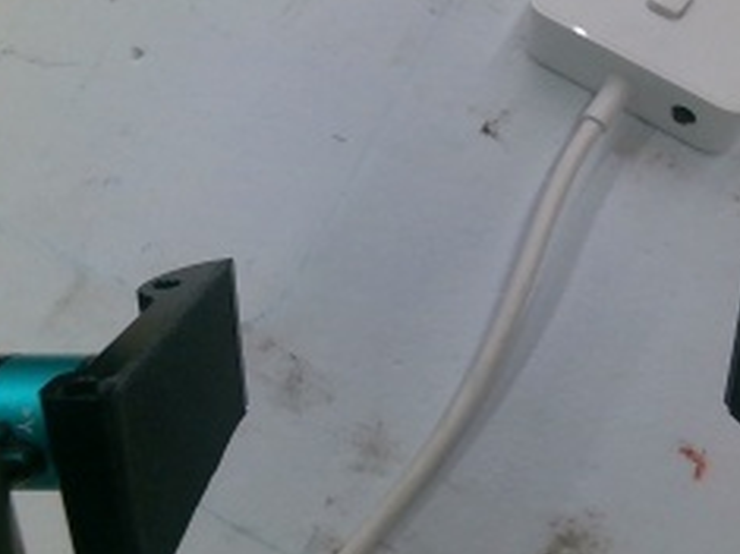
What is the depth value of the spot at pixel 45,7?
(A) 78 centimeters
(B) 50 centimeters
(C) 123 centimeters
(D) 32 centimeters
D
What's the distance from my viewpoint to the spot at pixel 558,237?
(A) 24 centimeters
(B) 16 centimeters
A
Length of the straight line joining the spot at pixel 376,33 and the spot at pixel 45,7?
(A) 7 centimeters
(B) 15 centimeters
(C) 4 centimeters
B
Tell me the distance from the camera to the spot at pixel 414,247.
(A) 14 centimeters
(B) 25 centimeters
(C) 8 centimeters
B
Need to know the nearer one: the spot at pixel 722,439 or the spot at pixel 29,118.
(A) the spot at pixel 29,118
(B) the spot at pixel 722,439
B
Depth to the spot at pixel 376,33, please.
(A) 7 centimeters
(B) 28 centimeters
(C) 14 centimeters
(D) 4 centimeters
B
